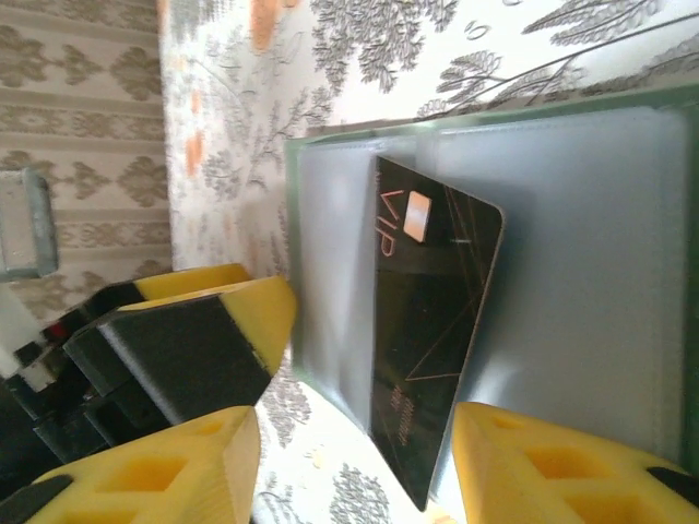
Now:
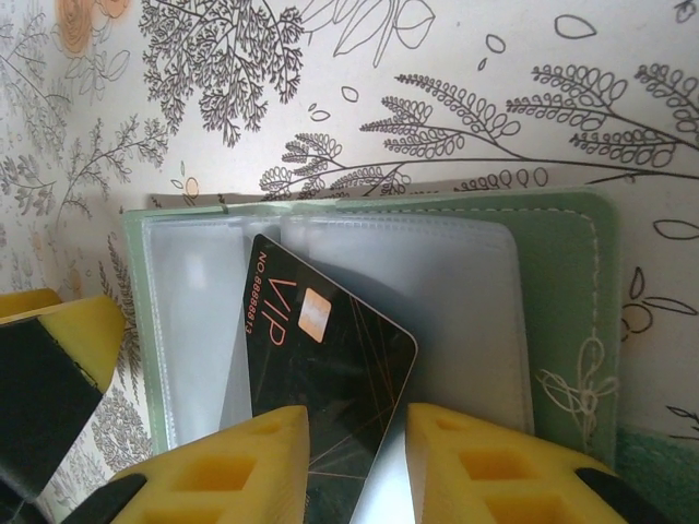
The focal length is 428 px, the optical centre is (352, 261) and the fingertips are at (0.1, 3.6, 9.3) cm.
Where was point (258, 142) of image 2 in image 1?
[413, 80]
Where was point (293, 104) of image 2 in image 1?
[449, 29]
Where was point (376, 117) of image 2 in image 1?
[542, 13]
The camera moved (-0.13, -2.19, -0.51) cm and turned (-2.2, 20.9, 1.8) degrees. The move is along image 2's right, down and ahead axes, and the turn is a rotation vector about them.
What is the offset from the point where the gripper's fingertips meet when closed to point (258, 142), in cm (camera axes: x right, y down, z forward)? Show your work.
In image 1: (413, 80)
Lens distortion: small
Without the rotation = (413, 80) rotated by (2.2, -20.9, -1.8) degrees = (248, 57)
Disparity in y = 57 - 142 = -85 px
Pixels from centre = 57 - 261 = -204 px
Depth = (focal length * move down - pixels from centre * move ahead) / disparity = (428 * (-2.19) - (-204) * (-0.51)) / (-85) = (-937.32 - 104.04) / (-85) = -1041.36 / (-85) = 12.3 cm
Right of the camera = (x - centre x) * depth / focal length = (258 - 352) * 12.3 / 428 = -2.7 cm
Down from the camera = (y - centre y) * depth / focal length = (142 - 261) * 12.3 / 428 = -3.4 cm
Offset = (right, down, depth) - fingertips = (-2.7, -3.4, 12.3) - (0.1, 3.6, 9.3) = (-2.8, -7.0, 3.0) cm
Would the fingertips close on that exact spot? no
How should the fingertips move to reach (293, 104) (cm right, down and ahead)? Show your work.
In image 1: (449, 29)
Lens distortion: small
Without the rotation = (449, 29) rotated by (2.2, -20.9, -1.8) degrees = (284, 10)
Disparity in y = 10 - 104 = -94 px
Pixels from centre = 10 - 261 = -251 px
Depth = (focal length * move down - pixels from centre * move ahead) / disparity = (428 * (-2.19) - (-251) * (-0.51)) / (-94) = (-937.32 - 128.01) / (-94) = -1065.33 / (-94) = 11.3 cm
Right of the camera = (x - centre x) * depth / focal length = (293 - 352) * 11.3 / 428 = -1.6 cm
Down from the camera = (y - centre y) * depth / focal length = (104 - 261) * 11.3 / 428 = -4.1 cm
Offset = (right, down, depth) - fingertips = (-1.6, -4.1, 11.3) - (0.1, 3.6, 9.3) = (-1.7, -7.7, 2.0) cm
Would the fingertips close on that exact spot? no
